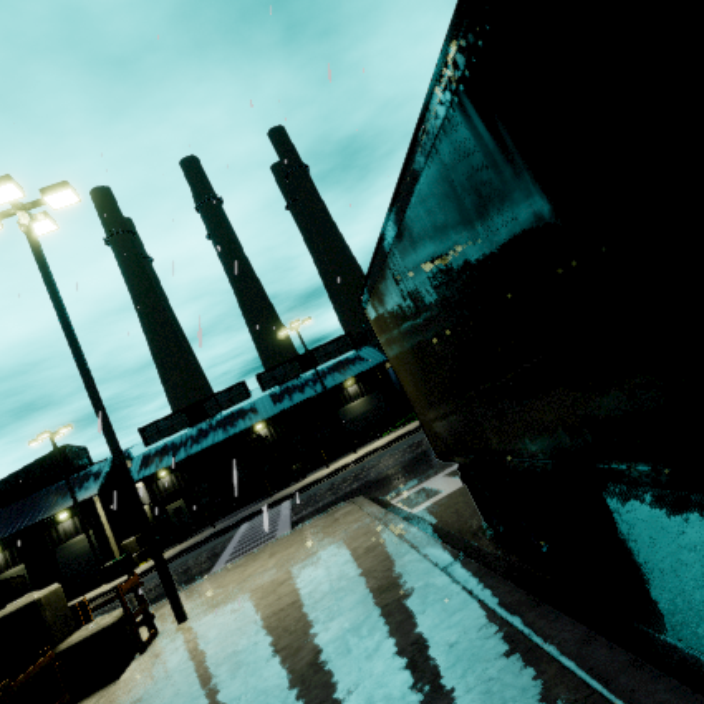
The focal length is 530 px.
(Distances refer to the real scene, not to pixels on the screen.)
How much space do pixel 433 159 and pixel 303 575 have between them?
8206mm

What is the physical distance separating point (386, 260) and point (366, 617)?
4.09 meters

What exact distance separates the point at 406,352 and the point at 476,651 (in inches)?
147

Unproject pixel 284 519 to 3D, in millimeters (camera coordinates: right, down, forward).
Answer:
(-2736, 6784, 22708)

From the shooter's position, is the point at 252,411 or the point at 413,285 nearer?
the point at 413,285

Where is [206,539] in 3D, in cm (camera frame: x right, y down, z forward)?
(-787, 1006, 3035)

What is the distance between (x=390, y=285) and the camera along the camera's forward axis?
6526 mm

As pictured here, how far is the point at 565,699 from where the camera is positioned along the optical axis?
3.31m

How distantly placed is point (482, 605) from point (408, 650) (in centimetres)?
78

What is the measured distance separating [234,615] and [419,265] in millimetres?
7474

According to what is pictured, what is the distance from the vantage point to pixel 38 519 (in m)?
37.0

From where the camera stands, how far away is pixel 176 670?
823 cm

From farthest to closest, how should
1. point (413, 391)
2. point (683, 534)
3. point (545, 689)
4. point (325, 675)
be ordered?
1. point (413, 391)
2. point (325, 675)
3. point (683, 534)
4. point (545, 689)

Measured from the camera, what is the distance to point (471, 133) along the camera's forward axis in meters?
3.18

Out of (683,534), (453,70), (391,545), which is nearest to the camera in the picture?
(453,70)

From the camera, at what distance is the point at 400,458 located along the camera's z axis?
76.2 feet

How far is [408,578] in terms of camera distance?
6836mm

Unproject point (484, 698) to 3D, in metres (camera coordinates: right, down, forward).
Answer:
(0.90, 2.31, 3.74)

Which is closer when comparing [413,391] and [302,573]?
[413,391]

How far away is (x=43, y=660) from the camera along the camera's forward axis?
7.25 metres

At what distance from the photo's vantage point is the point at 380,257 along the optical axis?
632cm

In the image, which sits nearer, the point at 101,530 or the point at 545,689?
the point at 545,689

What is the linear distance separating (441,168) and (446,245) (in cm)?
74
